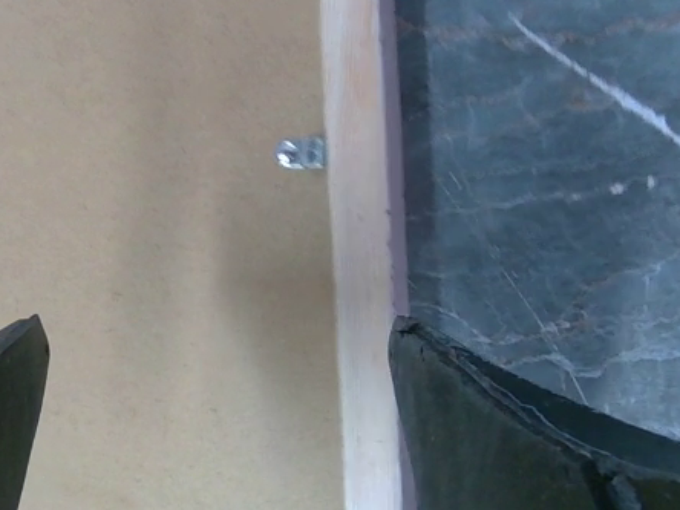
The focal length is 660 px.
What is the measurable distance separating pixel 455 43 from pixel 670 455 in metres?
0.126

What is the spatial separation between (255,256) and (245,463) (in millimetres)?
65

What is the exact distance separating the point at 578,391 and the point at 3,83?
0.679 ft

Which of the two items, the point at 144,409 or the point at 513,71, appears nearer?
the point at 513,71

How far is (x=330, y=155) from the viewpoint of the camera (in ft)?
0.626

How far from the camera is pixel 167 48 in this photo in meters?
0.202

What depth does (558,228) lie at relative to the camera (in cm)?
17.7

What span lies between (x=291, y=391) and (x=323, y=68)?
0.094 metres

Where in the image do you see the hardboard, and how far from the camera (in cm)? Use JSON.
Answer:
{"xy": [37, 166], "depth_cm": 21.9}

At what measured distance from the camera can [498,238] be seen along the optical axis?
0.181 m

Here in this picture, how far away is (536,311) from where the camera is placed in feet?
0.588

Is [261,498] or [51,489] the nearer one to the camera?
[261,498]

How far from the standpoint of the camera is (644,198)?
17.2 centimetres

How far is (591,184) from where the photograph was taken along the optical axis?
174 mm

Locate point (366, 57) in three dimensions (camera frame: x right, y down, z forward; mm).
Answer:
(6, -54, 186)

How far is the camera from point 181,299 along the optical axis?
20.6 cm

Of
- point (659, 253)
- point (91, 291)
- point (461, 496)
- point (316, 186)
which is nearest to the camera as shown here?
point (461, 496)

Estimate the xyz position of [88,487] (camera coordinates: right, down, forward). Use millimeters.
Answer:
(-88, 82, 220)
